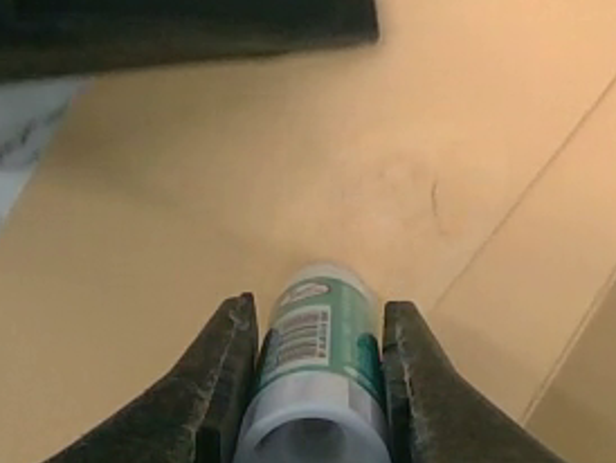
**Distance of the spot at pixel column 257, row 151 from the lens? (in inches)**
That's 6.9 in.

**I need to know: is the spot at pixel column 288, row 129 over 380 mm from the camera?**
no

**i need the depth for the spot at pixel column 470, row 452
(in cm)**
8.3 cm from the camera.

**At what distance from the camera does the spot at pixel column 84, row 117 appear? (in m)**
The spot at pixel column 84, row 117 sits about 0.179 m away.

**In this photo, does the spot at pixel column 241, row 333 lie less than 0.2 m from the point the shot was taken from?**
yes

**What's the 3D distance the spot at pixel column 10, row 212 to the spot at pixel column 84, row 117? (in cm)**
It's about 2.5 cm.

